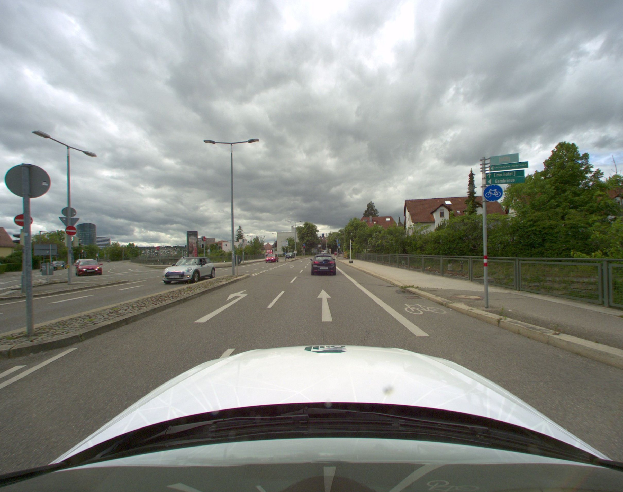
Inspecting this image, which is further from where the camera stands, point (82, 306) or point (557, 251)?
point (557, 251)

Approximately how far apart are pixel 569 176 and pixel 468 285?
30.3 metres

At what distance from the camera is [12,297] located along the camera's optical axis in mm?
10244

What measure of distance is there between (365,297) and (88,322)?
23.2 ft

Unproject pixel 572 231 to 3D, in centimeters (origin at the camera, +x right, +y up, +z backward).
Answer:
(2680, 147, -2449)

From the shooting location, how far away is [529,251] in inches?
1070

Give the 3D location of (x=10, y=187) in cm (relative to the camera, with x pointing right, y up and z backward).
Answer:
(-521, 100, -458)

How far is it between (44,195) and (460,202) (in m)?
53.7

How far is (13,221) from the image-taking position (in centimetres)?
1208

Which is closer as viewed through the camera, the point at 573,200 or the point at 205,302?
the point at 205,302

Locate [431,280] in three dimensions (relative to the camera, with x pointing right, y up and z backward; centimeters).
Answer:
(562, -158, -1141)

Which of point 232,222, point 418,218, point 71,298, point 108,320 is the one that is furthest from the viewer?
point 418,218

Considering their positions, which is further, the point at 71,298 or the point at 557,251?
the point at 557,251

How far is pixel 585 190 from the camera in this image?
25921 millimetres

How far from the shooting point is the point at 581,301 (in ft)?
19.7

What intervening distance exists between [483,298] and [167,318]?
8216 millimetres

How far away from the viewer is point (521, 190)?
29305 millimetres

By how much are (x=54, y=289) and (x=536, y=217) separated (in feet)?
132

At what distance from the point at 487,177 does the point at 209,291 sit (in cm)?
986

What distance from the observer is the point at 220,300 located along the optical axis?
8.18 m

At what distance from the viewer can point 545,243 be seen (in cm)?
2598

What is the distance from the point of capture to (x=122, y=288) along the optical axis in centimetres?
1264

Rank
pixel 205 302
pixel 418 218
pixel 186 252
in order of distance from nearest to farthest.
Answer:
pixel 205 302 < pixel 186 252 < pixel 418 218
